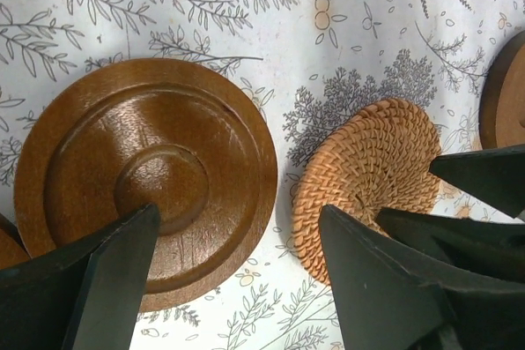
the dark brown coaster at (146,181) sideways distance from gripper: left: 3.7 cm
